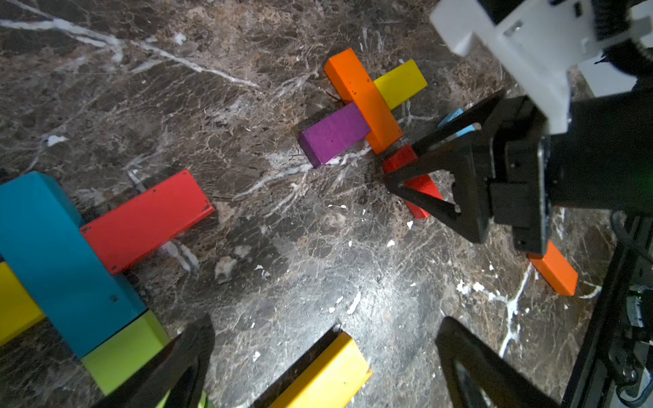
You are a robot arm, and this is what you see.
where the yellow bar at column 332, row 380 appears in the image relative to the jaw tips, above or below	below
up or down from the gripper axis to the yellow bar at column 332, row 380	down
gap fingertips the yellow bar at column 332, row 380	8.7 cm
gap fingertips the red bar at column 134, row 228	11.7 cm
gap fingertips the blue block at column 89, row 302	12.2 cm
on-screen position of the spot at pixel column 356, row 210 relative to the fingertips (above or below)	above
